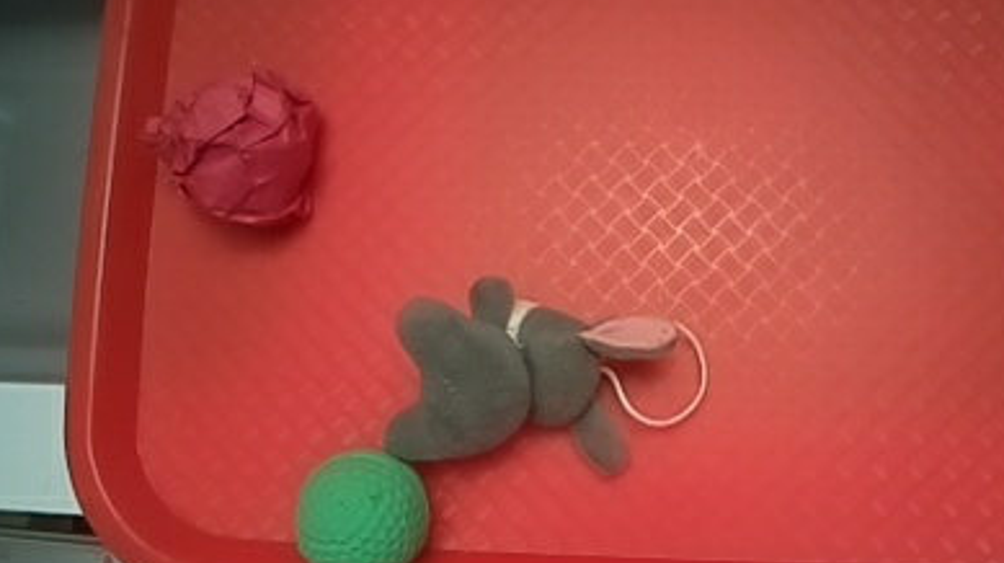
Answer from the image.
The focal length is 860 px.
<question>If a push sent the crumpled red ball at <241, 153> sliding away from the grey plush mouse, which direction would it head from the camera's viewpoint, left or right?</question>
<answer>Left</answer>
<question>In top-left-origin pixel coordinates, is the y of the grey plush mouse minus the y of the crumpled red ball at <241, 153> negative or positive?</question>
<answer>Positive</answer>
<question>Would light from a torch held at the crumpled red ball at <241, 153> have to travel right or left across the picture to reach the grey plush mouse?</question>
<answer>Right</answer>
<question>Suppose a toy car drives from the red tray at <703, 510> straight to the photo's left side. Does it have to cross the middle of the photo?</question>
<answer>Yes</answer>
